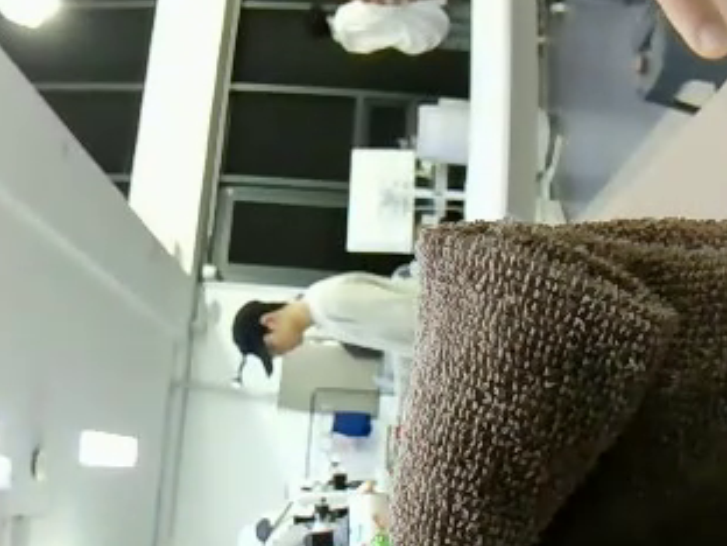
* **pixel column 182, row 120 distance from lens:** 582 centimeters
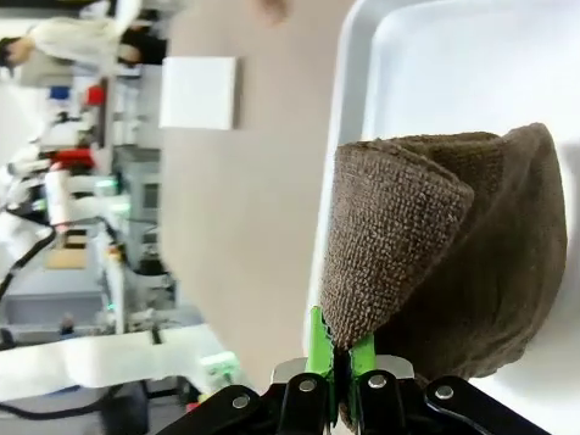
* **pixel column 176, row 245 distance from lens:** 94 centimeters
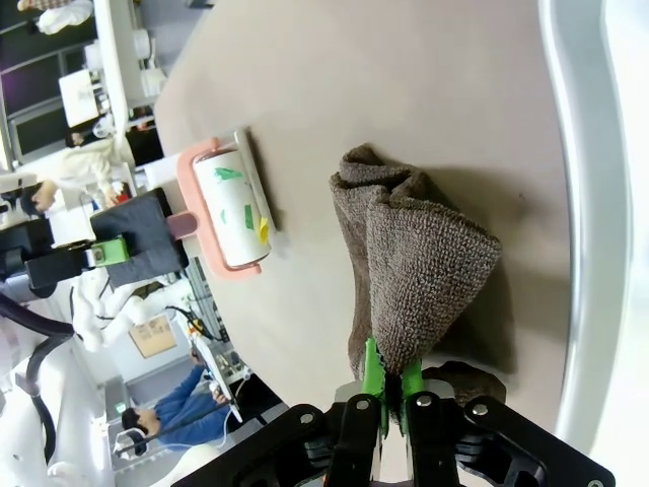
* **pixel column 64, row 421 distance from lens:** 297 centimeters
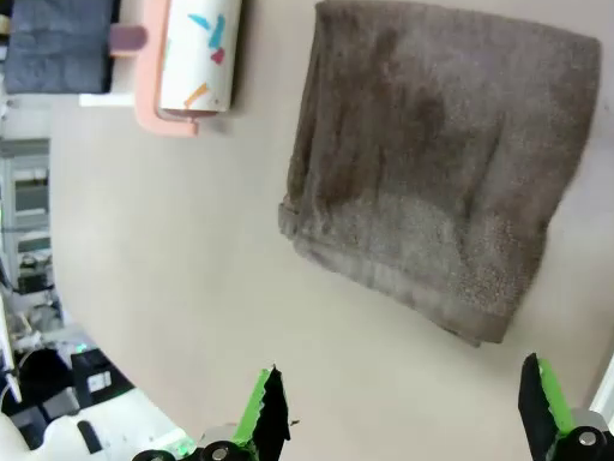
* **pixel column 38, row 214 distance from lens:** 169 centimeters
